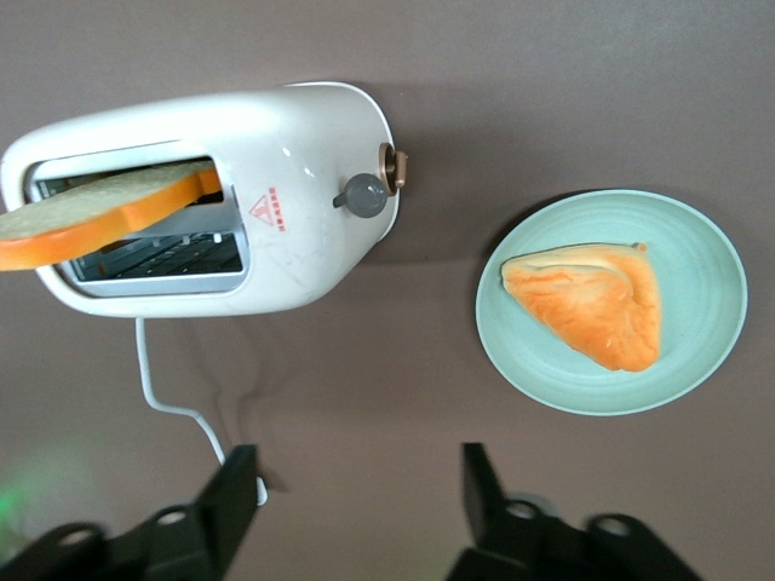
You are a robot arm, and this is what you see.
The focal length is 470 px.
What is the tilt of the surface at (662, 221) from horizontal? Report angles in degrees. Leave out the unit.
18
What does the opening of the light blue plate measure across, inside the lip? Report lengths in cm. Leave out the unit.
19
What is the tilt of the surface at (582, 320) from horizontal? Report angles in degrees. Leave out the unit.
8
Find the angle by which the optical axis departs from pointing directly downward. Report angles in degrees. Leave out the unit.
27
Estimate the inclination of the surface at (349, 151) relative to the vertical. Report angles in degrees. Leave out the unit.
1
